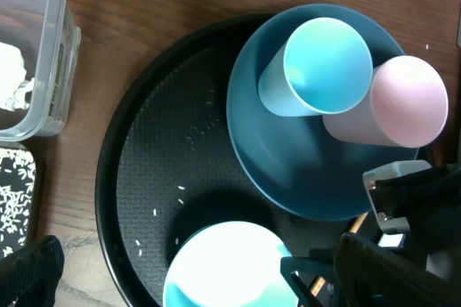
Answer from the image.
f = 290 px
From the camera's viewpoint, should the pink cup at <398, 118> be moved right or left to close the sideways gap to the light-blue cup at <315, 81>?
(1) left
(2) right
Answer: (1) left
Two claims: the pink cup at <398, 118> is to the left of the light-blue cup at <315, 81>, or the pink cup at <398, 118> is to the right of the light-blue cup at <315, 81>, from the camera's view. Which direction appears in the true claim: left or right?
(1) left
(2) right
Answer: (2) right
